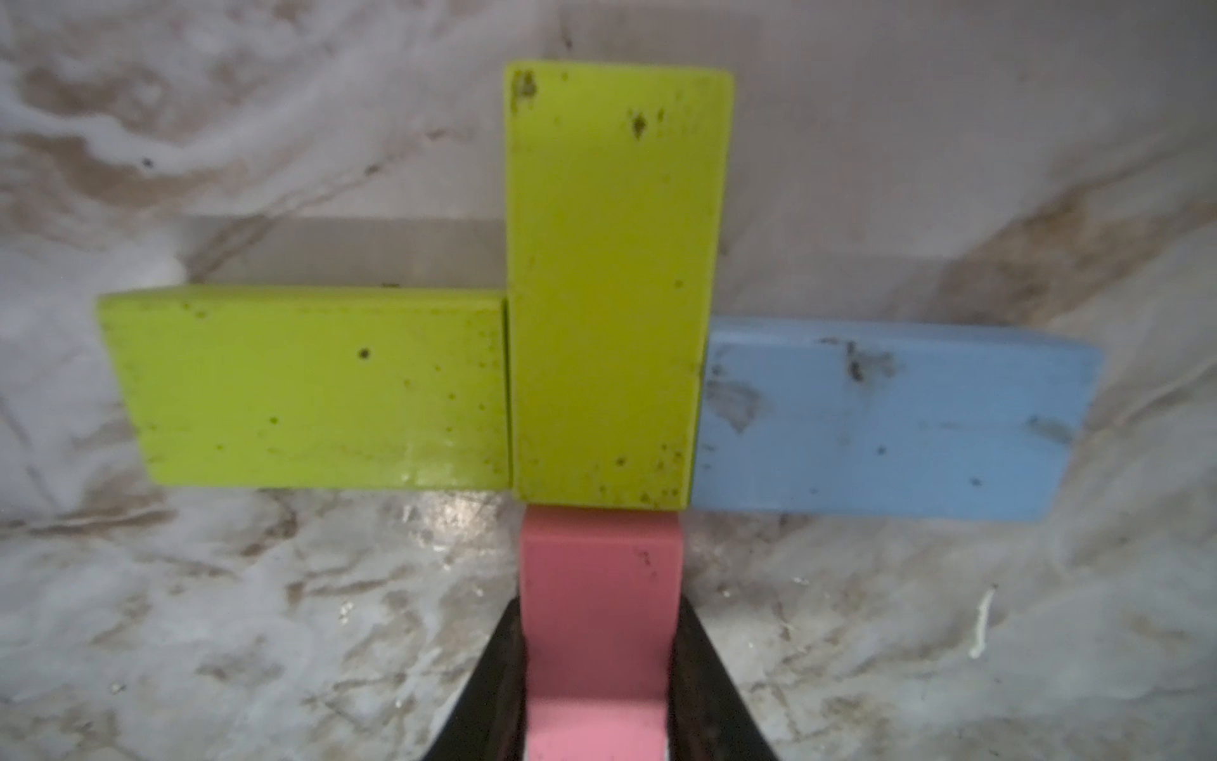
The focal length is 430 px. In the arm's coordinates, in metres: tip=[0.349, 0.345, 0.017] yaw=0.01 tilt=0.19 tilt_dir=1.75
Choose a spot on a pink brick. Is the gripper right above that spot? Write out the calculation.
Pink brick: pixel (600, 567)
Spot straight below the gripper: (602, 620)
Offset right in the image ≈ -0.001 m
Offset up in the image ≈ 0.025 m
Image right, in the arm's axes = (cos(yaw), sin(yaw)) = (cos(0.01), sin(0.01)) = (1.000, 0.010)
Image up, in the arm's axes = (-sin(yaw), cos(yaw)) = (-0.010, 1.000)
Move = offset right * image right + offset up * image up = -0.001 * (1.000, 0.010) + 0.025 * (-0.010, 1.000) = (-0.001, 0.025) m
Target = tip + move = (0.349, 0.345) + (-0.001, 0.025) = (0.348, 0.370) m
Length of the move = sqrt((-0.001)^2 + 0.025^2) = 0.025 m
Lined up (within 0.02 m)? 0.025 >= 0.02, so no
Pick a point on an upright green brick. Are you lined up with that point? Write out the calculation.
Upright green brick: pixel (616, 283)
Spot straight below the gripper: (602, 620)
Offset right in the image ≈ 0.002 m
Offset up in the image ≈ 0.070 m
Image right, in the arm's axes = (cos(yaw), sin(yaw)) = (cos(0.01), sin(0.01)) = (1.000, 0.010)
Image up, in the arm's axes = (-sin(yaw), cos(yaw)) = (-0.010, 1.000)
Move = offset right * image right + offset up * image up = 0.002 * (1.000, 0.010) + 0.070 * (-0.010, 1.000) = (0.001, 0.070) m
Target = tip + move = (0.349, 0.345) + (0.001, 0.070) = (0.350, 0.415) m
Length of the move = sqrt(0.001^2 + 0.070^2) = 0.070 m
Lined up (within 0.02 m)? 0.070 >= 0.02, so no
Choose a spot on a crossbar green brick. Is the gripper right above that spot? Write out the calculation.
Crossbar green brick: pixel (309, 388)
Spot straight below the gripper: (602, 620)
Offset right in the image ≈ -0.045 m
Offset up in the image ≈ 0.055 m
Image right, in the arm's axes = (cos(yaw), sin(yaw)) = (cos(0.01), sin(0.01)) = (1.000, 0.010)
Image up, in the arm's axes = (-sin(yaw), cos(yaw)) = (-0.010, 1.000)
Move = offset right * image right + offset up * image up = -0.045 * (1.000, 0.010) + 0.055 * (-0.010, 1.000) = (-0.046, 0.055) m
Target = tip + move = (0.349, 0.345) + (-0.046, 0.055) = (0.303, 0.400) m
Length of the move = sqrt((-0.046)^2 + 0.055^2) = 0.072 m
Lined up (within 0.02 m)? 0.072 >= 0.02, so no
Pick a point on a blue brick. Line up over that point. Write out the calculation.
Blue brick: pixel (890, 421)
Spot straight below the gripper: (602, 620)
Offset right in the image ≈ 0.045 m
Offset up in the image ≈ 0.051 m
Image right, in the arm's axes = (cos(yaw), sin(yaw)) = (cos(0.01), sin(0.01)) = (1.000, 0.010)
Image up, in the arm's axes = (-sin(yaw), cos(yaw)) = (-0.010, 1.000)
Move = offset right * image right + offset up * image up = 0.045 * (1.000, 0.010) + 0.051 * (-0.010, 1.000) = (0.044, 0.051) m
Target = tip + move = (0.349, 0.345) + (0.044, 0.051) = (0.393, 0.396) m
Length of the move = sqrt(0.044^2 + 0.051^2) = 0.067 m
Lined up already (within 0.02 m)? 0.067 >= 0.02, so no
